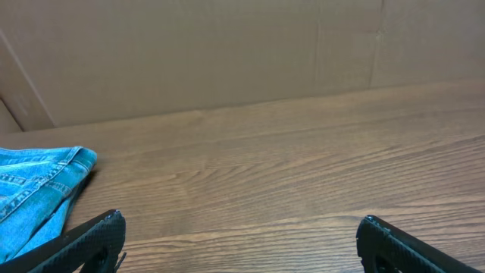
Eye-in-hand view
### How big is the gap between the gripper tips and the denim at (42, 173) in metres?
approx. 0.374 meters

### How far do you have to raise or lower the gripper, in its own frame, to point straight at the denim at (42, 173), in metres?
down 0.124 meters

